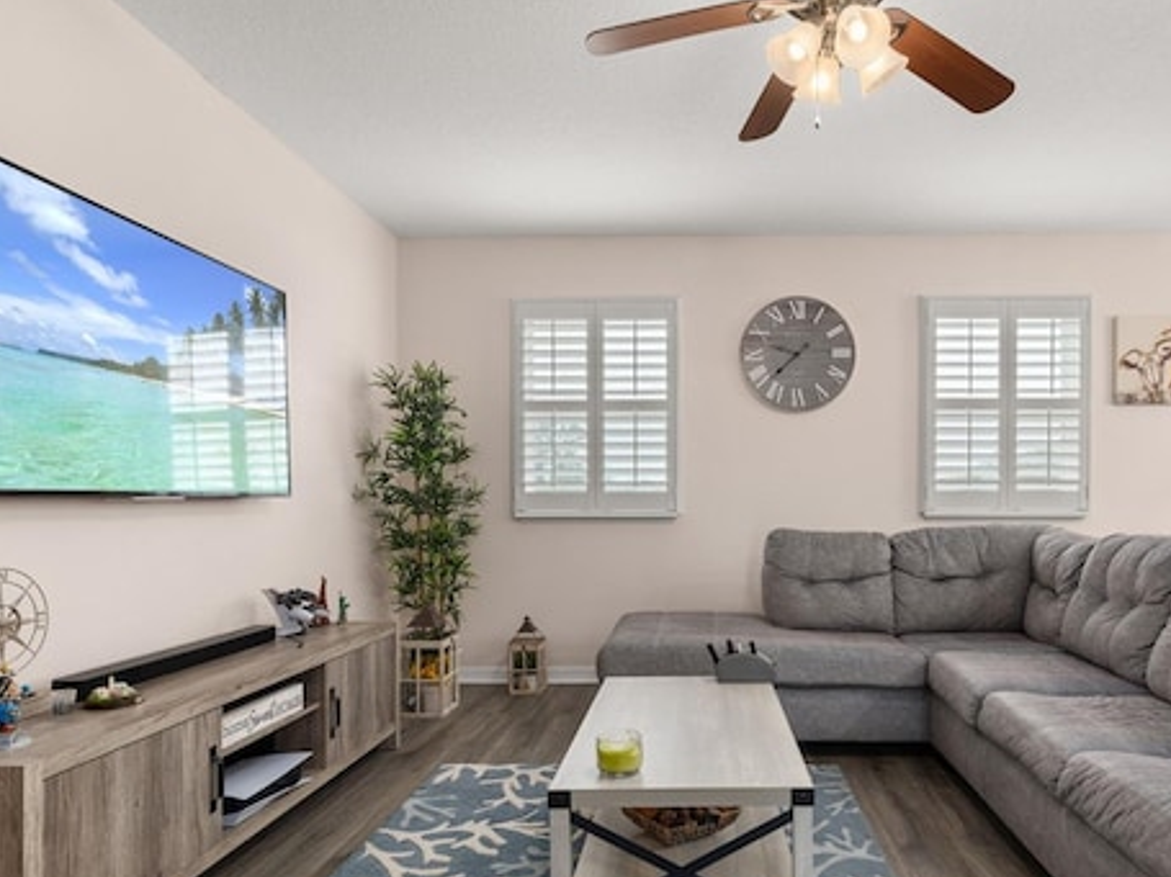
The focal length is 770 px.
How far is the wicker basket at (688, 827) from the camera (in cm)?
207.4
